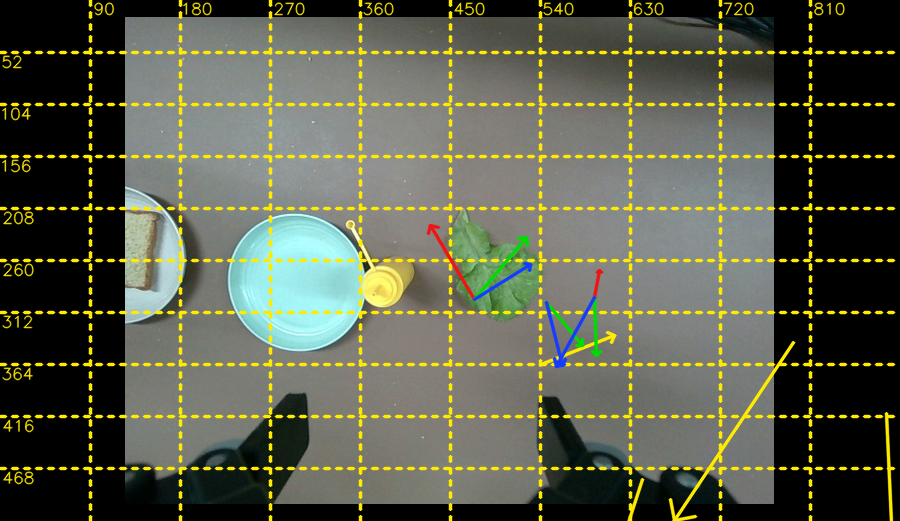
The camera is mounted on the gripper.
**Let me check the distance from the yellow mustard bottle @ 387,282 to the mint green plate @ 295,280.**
roughly 216 mm

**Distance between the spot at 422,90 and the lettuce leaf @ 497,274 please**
roughly 285 mm

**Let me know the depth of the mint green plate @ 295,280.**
roughly 575 mm

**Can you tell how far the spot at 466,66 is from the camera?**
roughly 558 mm

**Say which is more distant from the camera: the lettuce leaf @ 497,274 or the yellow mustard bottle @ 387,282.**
the lettuce leaf

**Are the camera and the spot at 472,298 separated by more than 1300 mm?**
no

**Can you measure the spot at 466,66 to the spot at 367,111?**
roughly 155 mm

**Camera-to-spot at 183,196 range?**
roughly 573 mm

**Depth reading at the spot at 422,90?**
roughly 561 mm

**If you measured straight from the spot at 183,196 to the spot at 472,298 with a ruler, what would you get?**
roughly 451 mm

